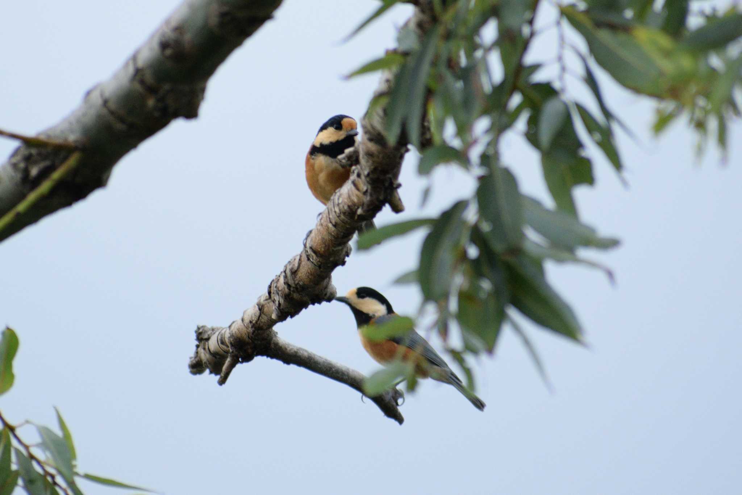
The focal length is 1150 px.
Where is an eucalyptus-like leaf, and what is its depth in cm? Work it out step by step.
Location: (442, 252)
Endpoints: (427, 300), (457, 202)
Size in pixels = √((457 − 427)² + (300 − 202)²) = 102 px
Physical size ≈ 7.0 cm
Distance from the camera = focal length × physical size / size in pixels = 1150 × 7.0 / 102 = 78.9 cm
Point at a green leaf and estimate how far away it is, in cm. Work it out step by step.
Location: (420, 85)
Endpoints: (409, 141), (433, 27)
Size in pixels = √((433 − 409)² + (141 − 27)²) = 116 px
Physical size ≈ 8.0 cm
Distance from the camera = focal length × physical size / size in pixels = 1150 × 8.0 / 116 = 79.3 cm
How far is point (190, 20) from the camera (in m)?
0.84
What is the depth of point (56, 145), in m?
0.86
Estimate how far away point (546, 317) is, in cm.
77.7
